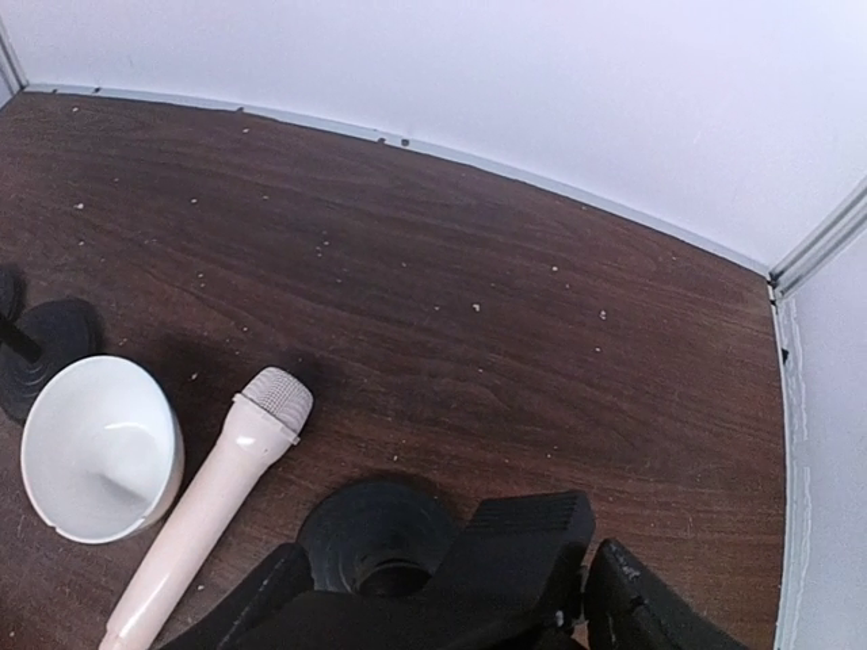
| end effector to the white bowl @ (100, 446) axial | 130 mm |
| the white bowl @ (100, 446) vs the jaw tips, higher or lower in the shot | higher |
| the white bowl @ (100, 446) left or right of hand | left |
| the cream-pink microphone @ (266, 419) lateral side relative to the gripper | left |
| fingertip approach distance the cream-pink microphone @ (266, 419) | 148 mm |
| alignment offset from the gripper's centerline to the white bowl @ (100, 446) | left by 235 mm and down by 91 mm |
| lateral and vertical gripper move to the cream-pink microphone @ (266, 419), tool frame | left by 105 mm and down by 68 mm |
